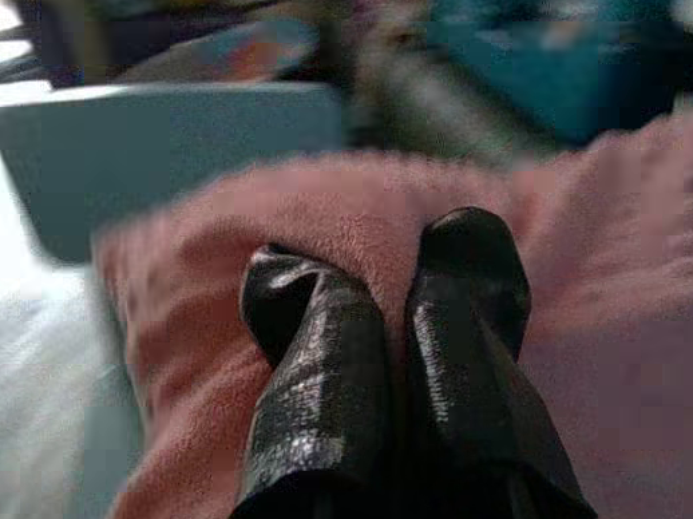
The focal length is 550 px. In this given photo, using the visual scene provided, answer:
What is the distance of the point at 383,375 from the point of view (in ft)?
0.214

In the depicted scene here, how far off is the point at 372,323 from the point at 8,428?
1.140m

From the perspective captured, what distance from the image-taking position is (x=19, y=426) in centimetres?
98.8

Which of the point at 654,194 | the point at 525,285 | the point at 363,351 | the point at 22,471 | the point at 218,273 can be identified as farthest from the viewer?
the point at 22,471

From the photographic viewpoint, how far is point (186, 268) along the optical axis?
0.118 m

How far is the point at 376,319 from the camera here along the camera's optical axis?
7.5 centimetres

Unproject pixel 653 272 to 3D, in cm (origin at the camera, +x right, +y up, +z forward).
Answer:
(6.3, -0.3, 11.1)

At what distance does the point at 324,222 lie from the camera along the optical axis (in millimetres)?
98

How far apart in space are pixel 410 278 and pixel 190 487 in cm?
4.7

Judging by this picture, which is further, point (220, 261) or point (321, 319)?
point (220, 261)

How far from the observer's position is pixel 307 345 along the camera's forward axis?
0.227 feet

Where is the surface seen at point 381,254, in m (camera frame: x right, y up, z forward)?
(0.006, 0.001, 0.089)

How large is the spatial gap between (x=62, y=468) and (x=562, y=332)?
3.413 ft

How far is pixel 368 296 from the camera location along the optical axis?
0.266 feet

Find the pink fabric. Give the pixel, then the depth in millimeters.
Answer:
(662, 242), 121 millimeters

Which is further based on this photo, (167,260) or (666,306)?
(167,260)

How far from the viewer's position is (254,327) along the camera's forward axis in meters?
0.093
